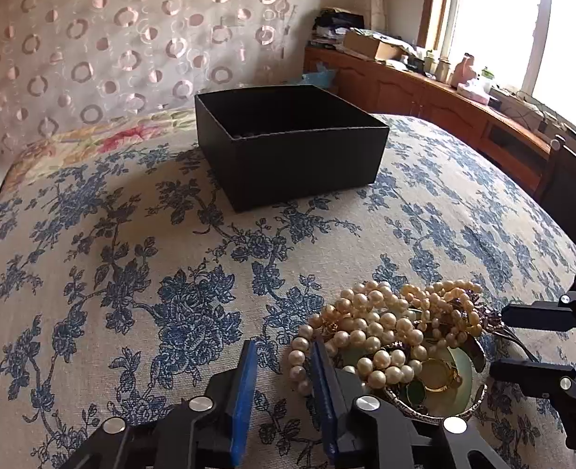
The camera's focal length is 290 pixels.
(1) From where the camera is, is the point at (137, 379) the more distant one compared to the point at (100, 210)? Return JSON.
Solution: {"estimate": false}
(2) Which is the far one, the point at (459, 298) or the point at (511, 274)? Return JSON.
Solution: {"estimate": "point at (511, 274)"}
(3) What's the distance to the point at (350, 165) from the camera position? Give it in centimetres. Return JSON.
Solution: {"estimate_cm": 22.0}
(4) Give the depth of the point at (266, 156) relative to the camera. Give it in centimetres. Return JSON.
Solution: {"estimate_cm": 18.2}
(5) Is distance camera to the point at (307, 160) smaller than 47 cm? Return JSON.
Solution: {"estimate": true}
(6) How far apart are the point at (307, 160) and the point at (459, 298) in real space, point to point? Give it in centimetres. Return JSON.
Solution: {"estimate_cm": 13.2}
